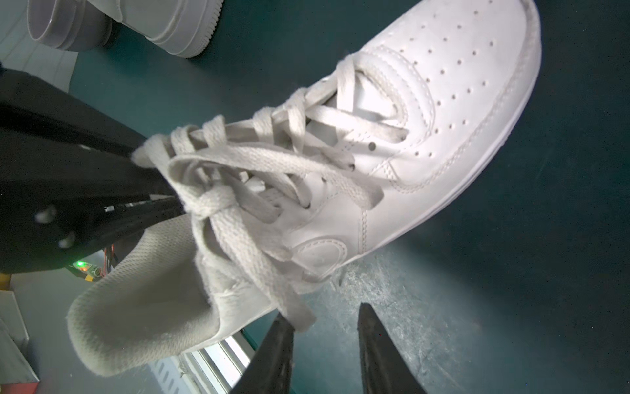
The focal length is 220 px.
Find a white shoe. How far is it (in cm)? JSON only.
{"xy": [425, 99], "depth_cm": 10.4}
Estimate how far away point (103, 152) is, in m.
0.09
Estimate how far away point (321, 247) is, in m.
0.11
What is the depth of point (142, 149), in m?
0.09
